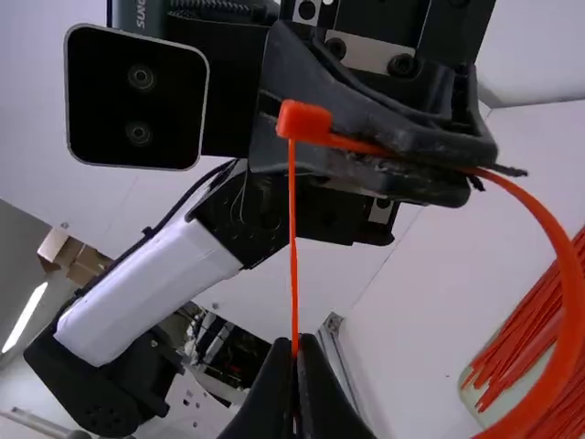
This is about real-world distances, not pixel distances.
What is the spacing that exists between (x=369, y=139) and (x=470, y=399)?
540 mm

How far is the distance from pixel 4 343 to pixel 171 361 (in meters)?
4.83

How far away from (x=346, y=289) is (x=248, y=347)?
4.293 ft

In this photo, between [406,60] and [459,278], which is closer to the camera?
[406,60]

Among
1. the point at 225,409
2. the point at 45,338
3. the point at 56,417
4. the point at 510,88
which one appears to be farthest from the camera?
the point at 56,417

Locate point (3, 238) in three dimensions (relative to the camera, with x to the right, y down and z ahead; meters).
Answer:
(-2.358, 0.118, 2.879)

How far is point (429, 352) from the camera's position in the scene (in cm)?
59.6

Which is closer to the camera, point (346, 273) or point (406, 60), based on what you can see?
point (406, 60)

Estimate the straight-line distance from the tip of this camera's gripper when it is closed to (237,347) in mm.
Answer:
2037

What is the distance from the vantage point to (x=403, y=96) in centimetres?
10.5

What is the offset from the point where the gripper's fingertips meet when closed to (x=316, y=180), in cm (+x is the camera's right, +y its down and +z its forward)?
(0.6, -4.7, 0.7)

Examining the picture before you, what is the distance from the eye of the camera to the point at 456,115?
0.264ft

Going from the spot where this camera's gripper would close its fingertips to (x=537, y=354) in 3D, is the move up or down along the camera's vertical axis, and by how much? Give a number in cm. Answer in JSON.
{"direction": "down", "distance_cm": 12.5}

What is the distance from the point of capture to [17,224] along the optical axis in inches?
116.50

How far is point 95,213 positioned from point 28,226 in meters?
3.00

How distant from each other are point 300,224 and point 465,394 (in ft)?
1.58

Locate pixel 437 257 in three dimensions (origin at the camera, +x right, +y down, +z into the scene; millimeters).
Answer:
(287, 67, 714)

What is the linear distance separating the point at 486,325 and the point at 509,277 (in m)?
0.08

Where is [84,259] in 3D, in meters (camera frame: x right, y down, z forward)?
(-1.527, 0.259, 2.598)

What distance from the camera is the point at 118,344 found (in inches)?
11.78

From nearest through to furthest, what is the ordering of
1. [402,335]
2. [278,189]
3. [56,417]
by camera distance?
[278,189] → [402,335] → [56,417]

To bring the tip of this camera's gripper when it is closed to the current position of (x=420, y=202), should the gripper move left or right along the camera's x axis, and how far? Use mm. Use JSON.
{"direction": "right", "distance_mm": 20}

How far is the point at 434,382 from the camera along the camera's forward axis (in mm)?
550

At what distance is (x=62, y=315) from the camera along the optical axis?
0.998 feet

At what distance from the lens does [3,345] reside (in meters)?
3.90

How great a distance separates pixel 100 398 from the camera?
31.2 cm

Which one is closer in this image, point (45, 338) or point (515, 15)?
point (45, 338)
